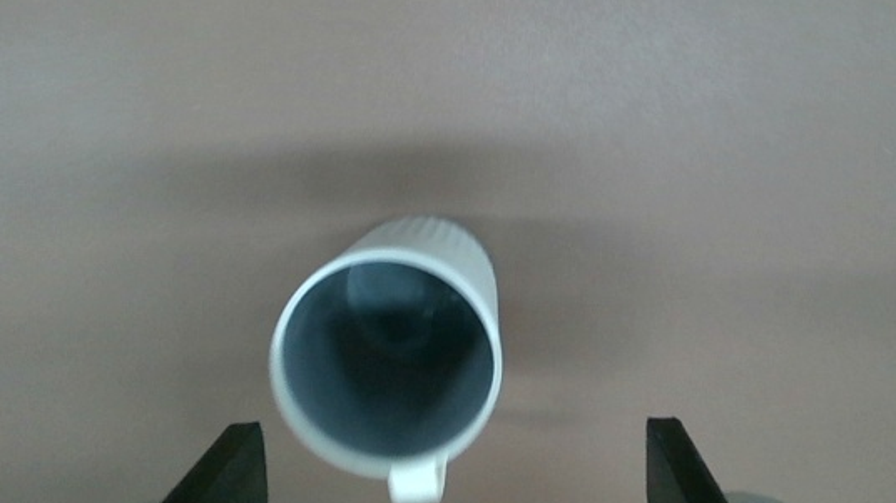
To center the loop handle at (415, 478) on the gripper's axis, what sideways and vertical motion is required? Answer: 1 inch left, 2 inches down
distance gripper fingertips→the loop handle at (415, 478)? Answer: ~4 inches
